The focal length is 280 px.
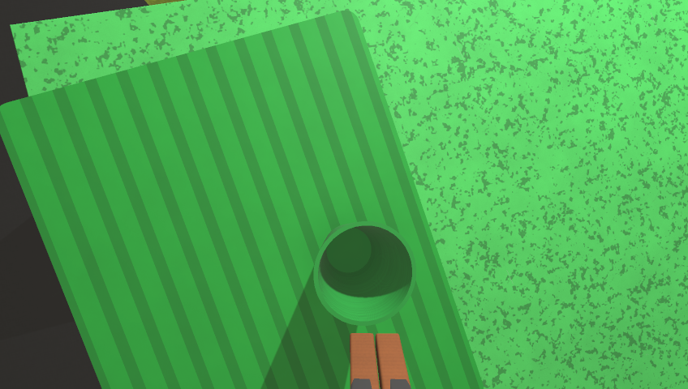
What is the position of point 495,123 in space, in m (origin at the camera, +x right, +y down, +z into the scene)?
(0.159, -0.075, 0.296)

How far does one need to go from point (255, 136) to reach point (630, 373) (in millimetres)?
482

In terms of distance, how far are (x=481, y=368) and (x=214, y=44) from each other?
41.8cm

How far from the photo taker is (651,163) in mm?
320

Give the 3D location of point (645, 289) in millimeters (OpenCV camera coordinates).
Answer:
(341, 108, 319)

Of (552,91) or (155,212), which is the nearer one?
(155,212)

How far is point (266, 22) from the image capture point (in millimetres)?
268

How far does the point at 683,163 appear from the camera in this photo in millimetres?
325

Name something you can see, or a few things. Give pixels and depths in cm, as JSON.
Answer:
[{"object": "cup", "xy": [364, 272], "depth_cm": 26.2}]

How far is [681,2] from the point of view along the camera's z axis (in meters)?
0.325

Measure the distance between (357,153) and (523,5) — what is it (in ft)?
0.797

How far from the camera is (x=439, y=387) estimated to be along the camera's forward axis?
28.7 centimetres

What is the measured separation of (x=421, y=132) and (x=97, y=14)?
315 mm

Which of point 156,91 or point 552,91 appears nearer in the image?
point 156,91

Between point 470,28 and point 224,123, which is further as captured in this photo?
point 470,28

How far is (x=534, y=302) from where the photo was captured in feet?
0.989

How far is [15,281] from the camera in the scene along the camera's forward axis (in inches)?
34.41

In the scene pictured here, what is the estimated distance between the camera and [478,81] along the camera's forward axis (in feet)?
0.965
